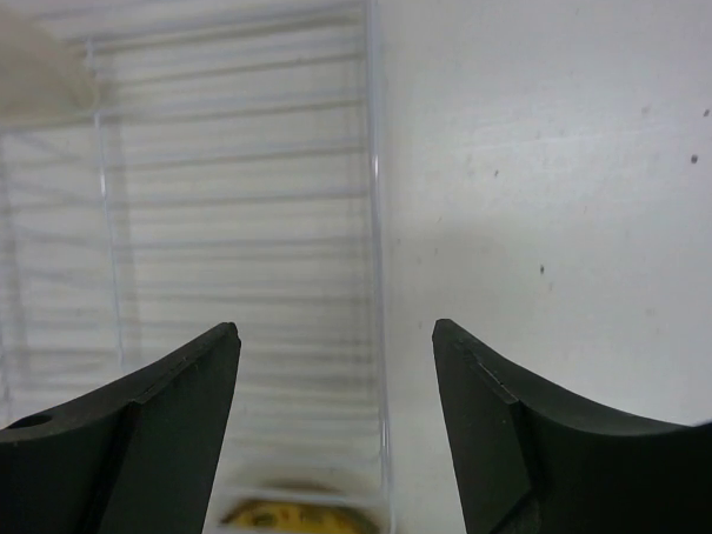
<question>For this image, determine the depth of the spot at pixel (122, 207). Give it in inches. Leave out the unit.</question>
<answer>13.6</answer>
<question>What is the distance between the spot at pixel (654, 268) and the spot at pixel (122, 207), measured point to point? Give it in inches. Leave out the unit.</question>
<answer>14.4</answer>
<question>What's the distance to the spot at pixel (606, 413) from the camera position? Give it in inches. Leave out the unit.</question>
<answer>2.9</answer>
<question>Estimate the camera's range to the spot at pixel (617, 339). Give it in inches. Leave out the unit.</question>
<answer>11.6</answer>
